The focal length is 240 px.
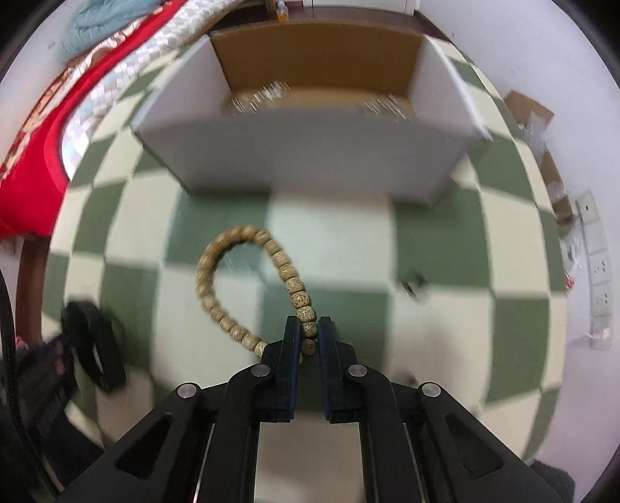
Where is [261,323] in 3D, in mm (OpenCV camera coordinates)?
(-27, 34, 130)

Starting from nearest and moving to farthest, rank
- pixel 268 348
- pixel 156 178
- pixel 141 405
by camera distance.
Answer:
1. pixel 268 348
2. pixel 141 405
3. pixel 156 178

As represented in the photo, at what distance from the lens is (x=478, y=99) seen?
0.545ft

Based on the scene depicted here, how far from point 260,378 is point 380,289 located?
0.085 metres

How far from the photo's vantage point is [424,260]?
5.21 inches

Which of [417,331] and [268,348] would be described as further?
[417,331]

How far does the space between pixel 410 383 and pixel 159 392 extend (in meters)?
0.162

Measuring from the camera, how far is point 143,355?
12.9 centimetres

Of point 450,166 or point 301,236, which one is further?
point 301,236

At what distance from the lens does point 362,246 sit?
137 mm

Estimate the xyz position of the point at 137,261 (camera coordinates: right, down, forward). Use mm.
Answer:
(-128, -1, 145)

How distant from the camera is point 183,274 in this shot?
5.52 inches

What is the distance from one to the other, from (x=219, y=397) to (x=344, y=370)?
0.142ft

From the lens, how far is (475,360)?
0.377 feet

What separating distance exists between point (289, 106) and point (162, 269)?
0.160 meters

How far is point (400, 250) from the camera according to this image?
13.5 cm

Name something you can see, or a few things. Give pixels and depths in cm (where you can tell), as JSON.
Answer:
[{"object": "small dark ring", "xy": [415, 284]}, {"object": "watch", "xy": [93, 341]}, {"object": "open cardboard box", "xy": [310, 147], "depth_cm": 10.5}, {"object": "tan bead bracelet", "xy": [248, 267]}, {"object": "checked table", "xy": [333, 240], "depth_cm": 13.9}]

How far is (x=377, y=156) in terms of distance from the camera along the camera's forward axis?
0.104 meters
